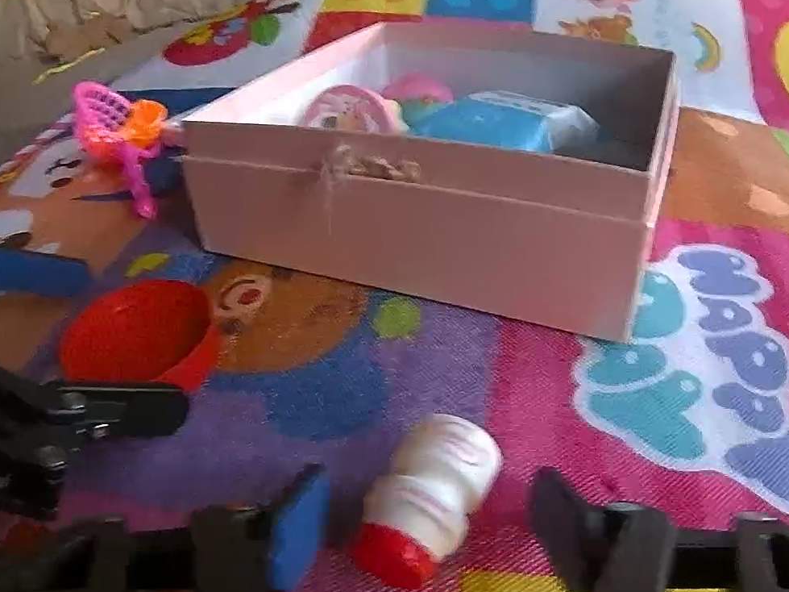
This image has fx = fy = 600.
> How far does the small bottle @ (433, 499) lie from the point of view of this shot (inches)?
5
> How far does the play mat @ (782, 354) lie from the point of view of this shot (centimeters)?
21
